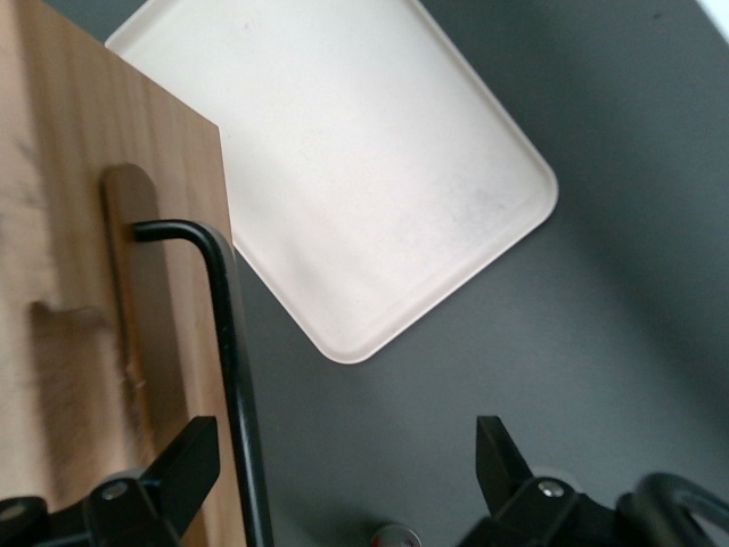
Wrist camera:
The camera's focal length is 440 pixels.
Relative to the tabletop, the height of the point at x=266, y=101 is 0.0 cm.
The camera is 41.8 cm above the tabletop.
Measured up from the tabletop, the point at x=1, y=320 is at 31.2 cm.
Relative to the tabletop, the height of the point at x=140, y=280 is 26.8 cm.
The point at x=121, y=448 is 29.1 cm above the tabletop.
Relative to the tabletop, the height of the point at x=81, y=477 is 30.6 cm.
